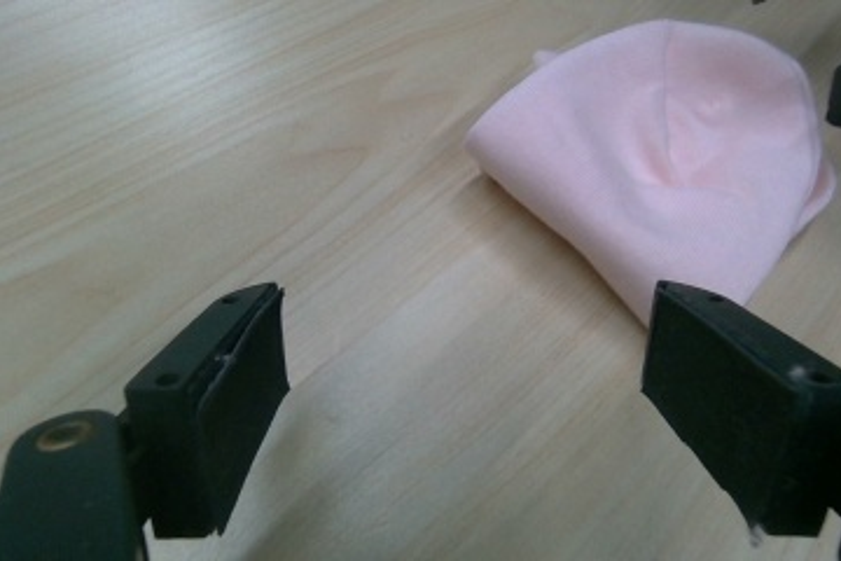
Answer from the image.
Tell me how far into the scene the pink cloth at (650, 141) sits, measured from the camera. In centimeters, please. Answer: 14.6 cm
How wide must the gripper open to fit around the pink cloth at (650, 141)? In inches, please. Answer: 3.1 in
